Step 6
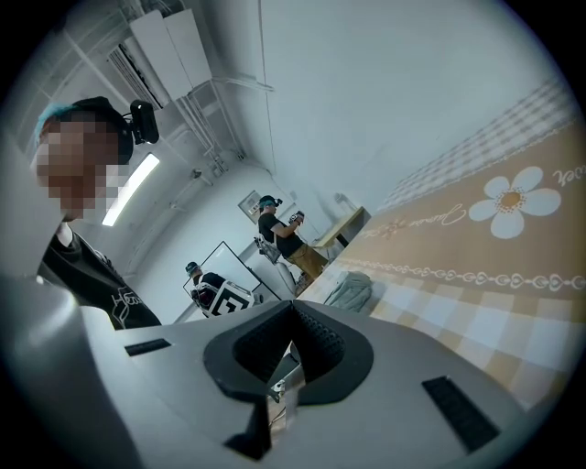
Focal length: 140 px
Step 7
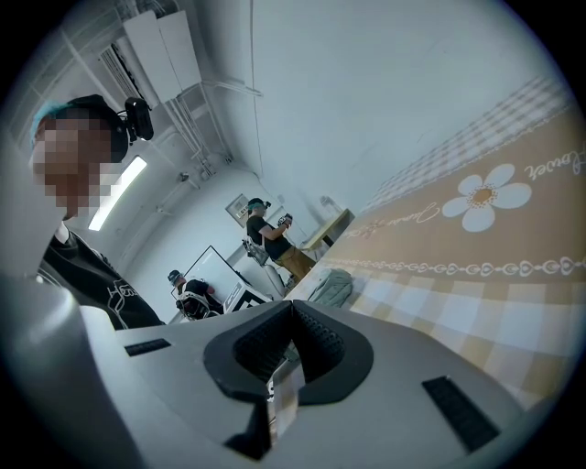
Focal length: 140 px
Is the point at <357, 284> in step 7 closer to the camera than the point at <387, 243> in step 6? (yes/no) Yes.
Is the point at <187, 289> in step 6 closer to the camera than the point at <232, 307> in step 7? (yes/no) No.
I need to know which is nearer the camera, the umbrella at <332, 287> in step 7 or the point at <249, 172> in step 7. The umbrella at <332, 287> in step 7.
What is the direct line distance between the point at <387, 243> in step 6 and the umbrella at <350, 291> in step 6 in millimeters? ~225 millimeters.
